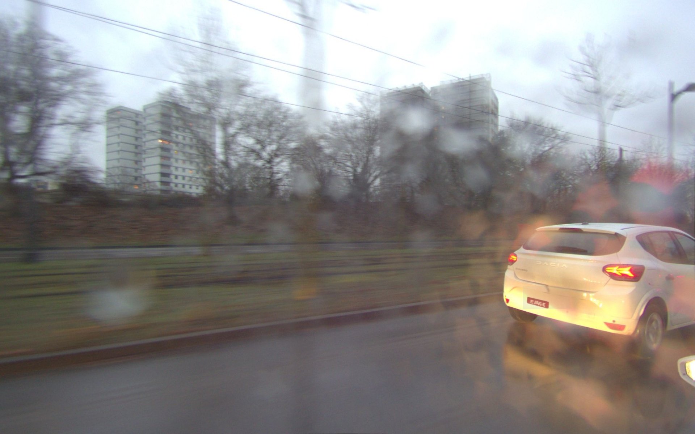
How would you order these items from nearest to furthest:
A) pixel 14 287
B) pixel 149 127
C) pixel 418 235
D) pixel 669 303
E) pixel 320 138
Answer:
pixel 669 303 < pixel 320 138 < pixel 14 287 < pixel 149 127 < pixel 418 235

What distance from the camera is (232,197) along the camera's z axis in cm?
2617

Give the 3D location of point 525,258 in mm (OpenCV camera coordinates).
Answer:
(2083, 439, 4243)

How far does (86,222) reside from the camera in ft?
68.6

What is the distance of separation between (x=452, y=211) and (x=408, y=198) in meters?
5.33

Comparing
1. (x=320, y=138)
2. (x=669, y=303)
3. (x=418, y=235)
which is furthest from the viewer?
(x=418, y=235)

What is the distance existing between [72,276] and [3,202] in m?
18.9

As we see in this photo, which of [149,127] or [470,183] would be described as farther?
[470,183]

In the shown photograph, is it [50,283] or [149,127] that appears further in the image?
[149,127]

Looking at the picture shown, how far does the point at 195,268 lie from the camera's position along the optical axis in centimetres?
907

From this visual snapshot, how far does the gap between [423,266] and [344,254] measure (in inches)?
156

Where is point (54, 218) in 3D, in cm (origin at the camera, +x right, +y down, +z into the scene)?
(-1678, -4, 2024)

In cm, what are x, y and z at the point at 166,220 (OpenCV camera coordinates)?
(-1200, 4, 2331)

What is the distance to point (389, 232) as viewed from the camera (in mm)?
31644

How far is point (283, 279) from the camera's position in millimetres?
7834

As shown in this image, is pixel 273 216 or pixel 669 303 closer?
pixel 669 303

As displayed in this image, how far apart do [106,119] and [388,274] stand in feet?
70.6

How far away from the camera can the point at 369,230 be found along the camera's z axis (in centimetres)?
3106

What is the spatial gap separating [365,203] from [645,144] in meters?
27.9

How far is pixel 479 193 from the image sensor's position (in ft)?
159

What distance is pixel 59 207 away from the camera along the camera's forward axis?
2146 centimetres

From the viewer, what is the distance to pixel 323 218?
31186mm

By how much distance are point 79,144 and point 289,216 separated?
15.1m
